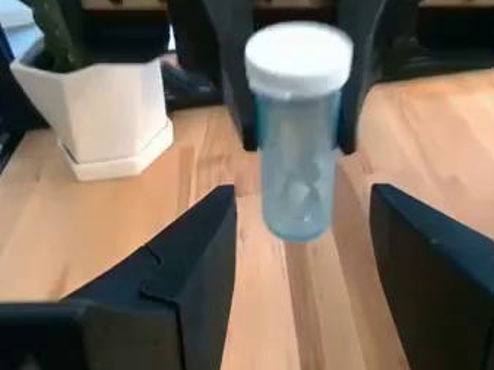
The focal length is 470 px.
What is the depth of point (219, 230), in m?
0.082
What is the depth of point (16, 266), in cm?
42.2
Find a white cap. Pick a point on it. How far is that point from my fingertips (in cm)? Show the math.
Where the fingertips would meet: pixel (313, 203), depth ≈ 10.9 cm
White cap: pixel (297, 53), depth ≈ 11.7 cm
Ahead = object depth - fingertip depth = 11.7 - 10.9 = 0.8 cm
Right of the fingertips ≈ -0.3 cm
Down from the fingertips ≈ -3.6 cm
Total distance = √(ahead² + right² + down²) = √(0.8² + (-0.3)² + (-3.6)²) = 3.7 cm
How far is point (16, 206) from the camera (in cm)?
49.1
